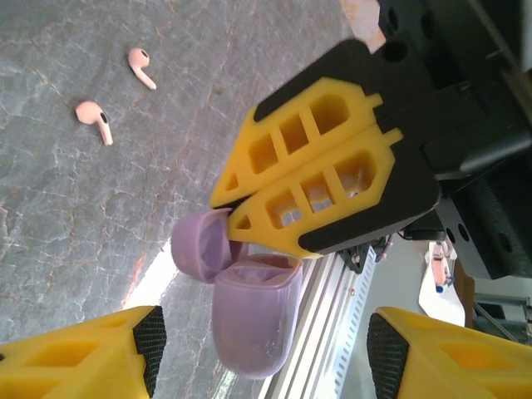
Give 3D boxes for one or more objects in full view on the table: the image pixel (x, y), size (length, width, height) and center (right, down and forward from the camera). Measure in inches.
pink wireless earbud: [138, 58]; [1.2, 0.4, 0.6]; [-3.9, -4.1, 10.2] in

